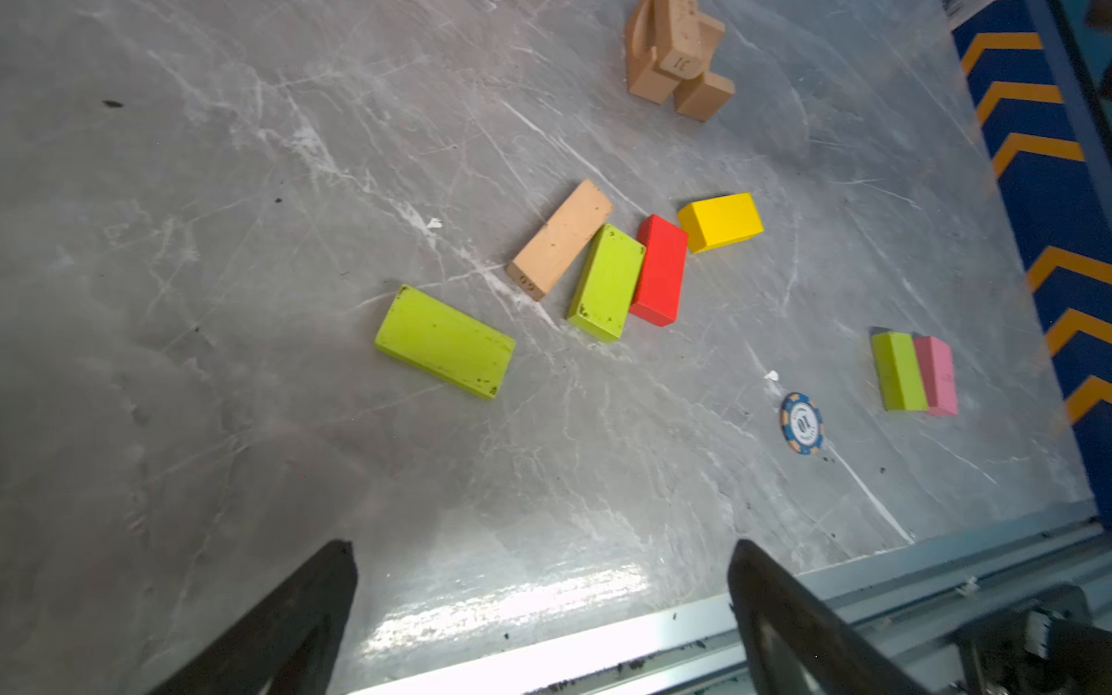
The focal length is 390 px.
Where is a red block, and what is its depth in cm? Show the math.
Position in the image: (662, 237)
Opposite edges: (651, 323), (666, 221)
Size in the image = sqrt((666 - 651)**2 + (323 - 221)**2) = 103 px
Actual size ~ 6.4 cm
Depth = focal length * actual size / size in the image = 390 * 6.4 / 103 = 24.2 cm
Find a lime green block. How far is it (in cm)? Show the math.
Position in the image: (426, 334)
Opposite edges: (387, 314), (504, 372)
Size in the image = sqrt((504 - 387)**2 + (372 - 314)**2) = 131 px
Actual size ~ 5.9 cm
Depth = focal length * actual size / size in the image = 390 * 5.9 / 131 = 17.6 cm
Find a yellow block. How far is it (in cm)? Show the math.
Position in the image: (720, 220)
Opposite edges: (714, 198), (727, 244)
Size in the image = sqrt((727 - 714)**2 + (244 - 198)**2) = 48 px
Actual size ~ 3.2 cm
Depth = focal length * actual size / size in the image = 390 * 3.2 / 48 = 26.0 cm
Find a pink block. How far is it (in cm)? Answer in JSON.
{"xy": [936, 355], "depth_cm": 33.6}
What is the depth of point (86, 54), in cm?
16.7
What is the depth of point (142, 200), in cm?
16.4
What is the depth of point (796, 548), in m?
0.26
